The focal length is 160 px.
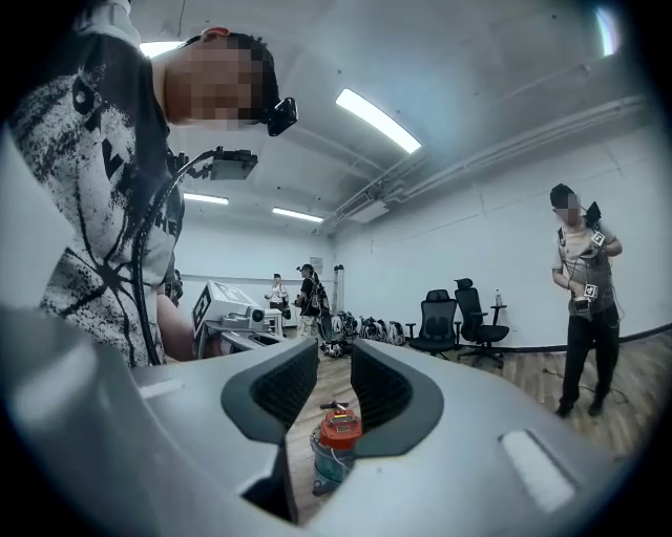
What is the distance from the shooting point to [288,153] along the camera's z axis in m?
2.508

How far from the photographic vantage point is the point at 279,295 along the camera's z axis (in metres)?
3.998

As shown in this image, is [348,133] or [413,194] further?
[413,194]

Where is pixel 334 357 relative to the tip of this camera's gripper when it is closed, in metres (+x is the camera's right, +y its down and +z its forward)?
(-0.035, 1.566, 2.371)

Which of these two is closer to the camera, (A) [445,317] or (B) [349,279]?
(A) [445,317]

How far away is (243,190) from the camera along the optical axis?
3129 mm

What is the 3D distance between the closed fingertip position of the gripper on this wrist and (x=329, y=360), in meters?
2.737

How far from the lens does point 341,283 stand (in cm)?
514.9

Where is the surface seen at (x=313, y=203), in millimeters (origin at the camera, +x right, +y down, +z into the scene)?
(-621, -1568, 4024)

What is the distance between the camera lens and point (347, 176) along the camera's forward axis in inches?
126.92

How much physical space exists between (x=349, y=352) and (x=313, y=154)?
3668mm

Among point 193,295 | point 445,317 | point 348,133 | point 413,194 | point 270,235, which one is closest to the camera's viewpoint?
point 445,317

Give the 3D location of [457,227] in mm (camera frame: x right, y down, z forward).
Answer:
(2118, -633, 2356)

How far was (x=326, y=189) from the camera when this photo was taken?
142.23 inches

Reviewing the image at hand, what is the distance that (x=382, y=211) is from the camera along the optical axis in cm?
353.4

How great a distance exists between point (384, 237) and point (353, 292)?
6.065 feet

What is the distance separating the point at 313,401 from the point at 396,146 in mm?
3976

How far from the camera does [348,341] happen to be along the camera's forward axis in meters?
3.201

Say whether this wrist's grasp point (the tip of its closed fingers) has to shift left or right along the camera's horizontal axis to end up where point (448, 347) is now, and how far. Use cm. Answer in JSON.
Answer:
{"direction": "right", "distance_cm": 118.9}

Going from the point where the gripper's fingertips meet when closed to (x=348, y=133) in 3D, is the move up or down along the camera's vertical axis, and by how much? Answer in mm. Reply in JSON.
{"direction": "up", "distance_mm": 2238}

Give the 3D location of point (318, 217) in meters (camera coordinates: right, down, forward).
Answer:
(-0.446, -1.117, 3.785)

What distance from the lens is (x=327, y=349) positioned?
2615mm

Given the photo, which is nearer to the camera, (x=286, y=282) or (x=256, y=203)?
(x=256, y=203)

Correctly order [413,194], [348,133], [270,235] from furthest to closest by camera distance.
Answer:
[270,235] > [413,194] > [348,133]

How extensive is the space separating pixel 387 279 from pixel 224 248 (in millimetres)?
4367

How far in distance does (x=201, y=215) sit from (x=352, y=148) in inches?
165.72

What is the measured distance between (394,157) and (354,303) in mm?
3804
